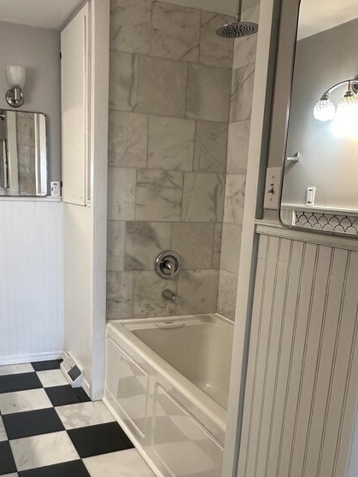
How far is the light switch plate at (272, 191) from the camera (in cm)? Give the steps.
Endpoints: (274, 167), (271, 210)
Actual size ≈ 13.0 cm
Size in the image = √((274 - 271)² + (210 - 167)²) = 43 px
Focal length ≈ 460 px
Distance from the camera = focal length × actual size / size in the image = 460 × 13.0 / 43 = 139.1 cm
